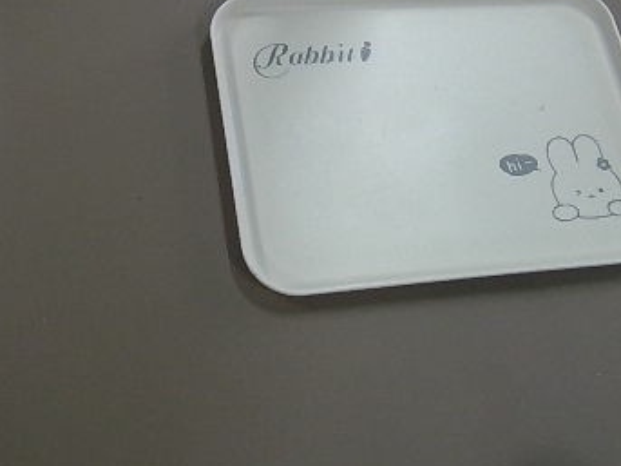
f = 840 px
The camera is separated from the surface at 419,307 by 21.2 inches.
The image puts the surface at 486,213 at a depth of 22.5 inches.
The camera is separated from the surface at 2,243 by 19.5 inches.
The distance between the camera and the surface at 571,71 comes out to 24.8 inches.
